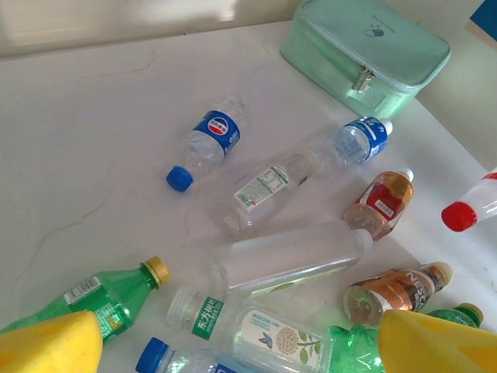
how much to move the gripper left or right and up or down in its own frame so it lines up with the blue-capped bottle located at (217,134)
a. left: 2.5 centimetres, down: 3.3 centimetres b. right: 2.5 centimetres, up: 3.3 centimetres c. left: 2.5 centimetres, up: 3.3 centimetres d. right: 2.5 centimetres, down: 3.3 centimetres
a. left: 2.5 centimetres, down: 3.3 centimetres
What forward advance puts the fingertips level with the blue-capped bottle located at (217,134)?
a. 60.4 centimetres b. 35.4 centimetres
b. 35.4 centimetres
